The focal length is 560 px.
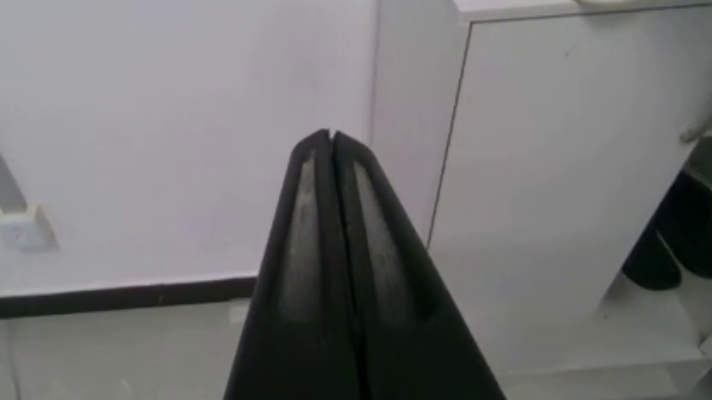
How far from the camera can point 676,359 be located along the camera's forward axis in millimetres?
816

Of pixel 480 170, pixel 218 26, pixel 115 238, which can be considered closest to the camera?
pixel 480 170

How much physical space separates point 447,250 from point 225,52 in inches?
12.83

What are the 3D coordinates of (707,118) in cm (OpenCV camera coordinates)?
(26.6, -6.3, 45.6)

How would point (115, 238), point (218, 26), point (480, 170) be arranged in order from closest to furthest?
point (480, 170)
point (218, 26)
point (115, 238)

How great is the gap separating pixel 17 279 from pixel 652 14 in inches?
35.16

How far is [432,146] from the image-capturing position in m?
0.455

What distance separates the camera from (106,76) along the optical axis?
60.1 centimetres

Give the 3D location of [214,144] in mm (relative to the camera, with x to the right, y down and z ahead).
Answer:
(-186, -72, 702)

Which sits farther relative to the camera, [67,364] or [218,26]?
[67,364]

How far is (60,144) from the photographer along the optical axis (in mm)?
655

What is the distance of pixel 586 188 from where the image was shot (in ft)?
1.653

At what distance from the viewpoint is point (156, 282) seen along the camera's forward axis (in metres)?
0.886

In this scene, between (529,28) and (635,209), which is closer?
(529,28)

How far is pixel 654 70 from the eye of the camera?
16.54 inches

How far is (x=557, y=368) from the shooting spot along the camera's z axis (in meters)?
0.800

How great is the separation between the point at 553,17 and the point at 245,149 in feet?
1.459

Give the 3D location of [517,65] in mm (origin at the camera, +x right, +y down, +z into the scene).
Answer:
(107, -92, 388)

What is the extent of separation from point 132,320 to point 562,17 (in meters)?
0.805

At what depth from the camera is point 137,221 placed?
0.778 meters

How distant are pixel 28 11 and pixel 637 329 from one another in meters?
0.886

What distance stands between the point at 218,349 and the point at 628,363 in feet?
1.968
